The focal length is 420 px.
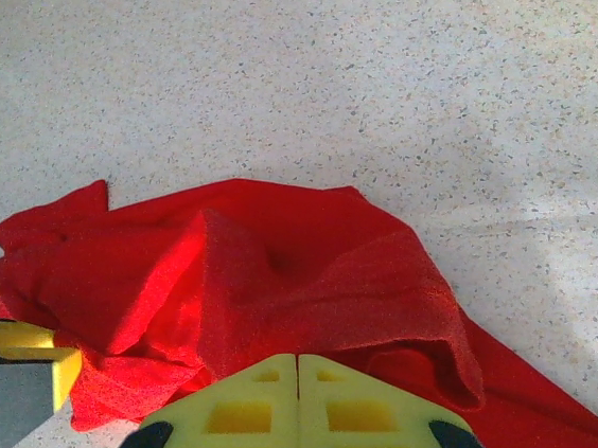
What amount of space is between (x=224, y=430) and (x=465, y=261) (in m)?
0.232

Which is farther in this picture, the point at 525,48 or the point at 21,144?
the point at 21,144

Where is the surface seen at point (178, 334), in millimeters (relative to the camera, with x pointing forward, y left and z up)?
(284, 83, -76)

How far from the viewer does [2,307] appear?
328 mm

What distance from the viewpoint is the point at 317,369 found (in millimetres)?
82

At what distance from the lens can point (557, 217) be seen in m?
0.257

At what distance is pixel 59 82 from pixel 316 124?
346 millimetres

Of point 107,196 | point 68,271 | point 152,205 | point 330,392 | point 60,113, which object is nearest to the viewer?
point 330,392

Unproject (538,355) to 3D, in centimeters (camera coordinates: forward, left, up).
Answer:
(24.1, -13.9, -7.6)

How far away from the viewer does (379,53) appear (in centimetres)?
33.5

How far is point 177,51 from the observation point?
425 millimetres

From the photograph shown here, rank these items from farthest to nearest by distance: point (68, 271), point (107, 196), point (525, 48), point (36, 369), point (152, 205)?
point (107, 196) → point (152, 205) → point (68, 271) → point (525, 48) → point (36, 369)

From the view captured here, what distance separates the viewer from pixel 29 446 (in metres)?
0.358

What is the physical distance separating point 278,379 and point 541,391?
8.41 inches

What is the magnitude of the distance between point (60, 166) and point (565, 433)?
1.606 ft

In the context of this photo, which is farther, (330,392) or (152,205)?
(152,205)

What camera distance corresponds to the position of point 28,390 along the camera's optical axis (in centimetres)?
23.7

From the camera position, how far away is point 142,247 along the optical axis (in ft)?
1.060

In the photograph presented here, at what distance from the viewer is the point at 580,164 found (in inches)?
10.23

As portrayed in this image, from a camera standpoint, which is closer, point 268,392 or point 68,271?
point 268,392

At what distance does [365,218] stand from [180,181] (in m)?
0.180

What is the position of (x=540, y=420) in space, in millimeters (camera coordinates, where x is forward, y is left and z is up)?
(224, -130, -106)

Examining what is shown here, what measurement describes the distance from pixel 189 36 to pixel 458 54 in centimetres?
26.8
